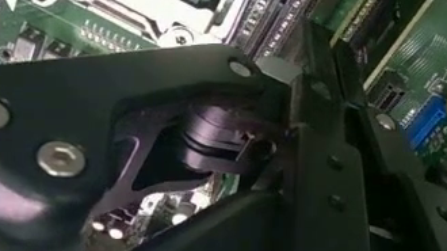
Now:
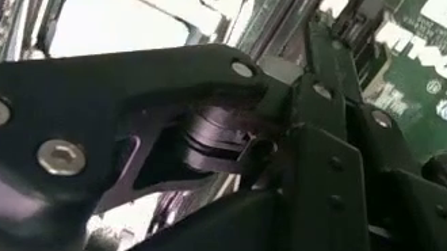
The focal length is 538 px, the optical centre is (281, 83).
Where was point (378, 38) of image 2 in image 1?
out of view
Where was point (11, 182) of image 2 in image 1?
on the gripper
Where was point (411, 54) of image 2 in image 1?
out of view
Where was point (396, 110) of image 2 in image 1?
out of view
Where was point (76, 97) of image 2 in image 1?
on the gripper
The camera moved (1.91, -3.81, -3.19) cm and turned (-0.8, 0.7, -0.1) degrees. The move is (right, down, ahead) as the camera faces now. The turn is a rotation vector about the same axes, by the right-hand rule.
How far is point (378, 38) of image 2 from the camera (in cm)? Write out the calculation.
In image 1: out of view, so can't triangulate
Depth ~ 17.1 cm
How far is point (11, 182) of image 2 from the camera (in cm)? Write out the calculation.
In image 1: it moves with the camera, so can't triangulate
Depth ~ 6.5 cm
